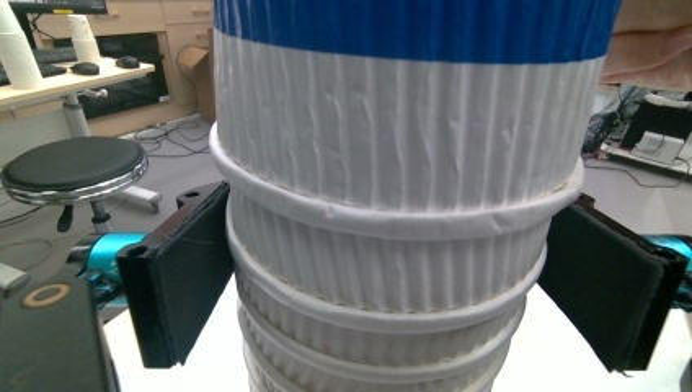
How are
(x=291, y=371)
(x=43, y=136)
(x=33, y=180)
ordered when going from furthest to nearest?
(x=43, y=136), (x=33, y=180), (x=291, y=371)

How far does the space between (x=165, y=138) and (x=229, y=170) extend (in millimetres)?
2579

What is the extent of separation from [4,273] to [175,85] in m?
1.677

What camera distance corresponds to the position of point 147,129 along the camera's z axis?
7.967ft

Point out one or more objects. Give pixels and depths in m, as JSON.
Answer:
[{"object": "white cups", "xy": [392, 245], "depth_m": 0.050}, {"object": "round stool", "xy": [74, 167], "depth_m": 0.897}]

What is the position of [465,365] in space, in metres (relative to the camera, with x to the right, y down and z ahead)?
(0.021, 0.030, 0.063)

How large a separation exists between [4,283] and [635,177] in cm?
309.5

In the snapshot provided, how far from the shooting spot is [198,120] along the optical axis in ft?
8.656

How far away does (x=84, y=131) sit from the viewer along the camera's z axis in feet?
4.972

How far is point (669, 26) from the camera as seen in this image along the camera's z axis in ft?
0.404

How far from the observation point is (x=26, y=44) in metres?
1.034

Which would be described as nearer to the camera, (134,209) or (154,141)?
(134,209)

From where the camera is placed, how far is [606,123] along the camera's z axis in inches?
97.78

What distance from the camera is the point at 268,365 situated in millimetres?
73

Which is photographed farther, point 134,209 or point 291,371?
point 134,209

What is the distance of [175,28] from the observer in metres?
2.312

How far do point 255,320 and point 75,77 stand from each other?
1.488 m

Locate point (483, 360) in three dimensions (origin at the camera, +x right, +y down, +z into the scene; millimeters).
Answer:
(26, 31, 66)
